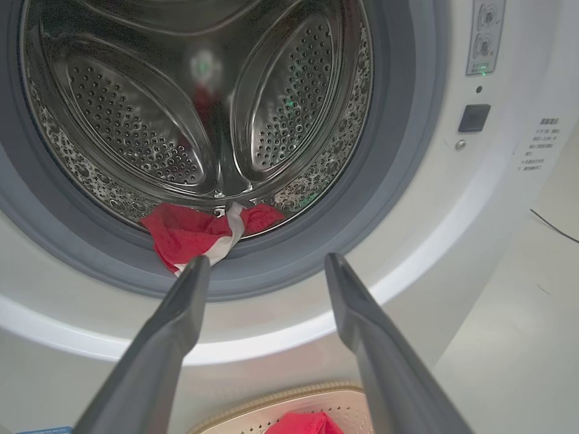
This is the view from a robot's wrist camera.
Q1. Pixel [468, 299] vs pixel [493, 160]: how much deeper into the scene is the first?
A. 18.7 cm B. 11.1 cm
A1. B

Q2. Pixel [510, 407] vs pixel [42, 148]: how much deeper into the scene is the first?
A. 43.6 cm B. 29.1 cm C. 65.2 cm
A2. A

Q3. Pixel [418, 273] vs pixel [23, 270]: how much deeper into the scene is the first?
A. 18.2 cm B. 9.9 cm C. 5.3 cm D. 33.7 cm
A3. B

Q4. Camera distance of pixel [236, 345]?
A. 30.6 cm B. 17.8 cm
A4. A

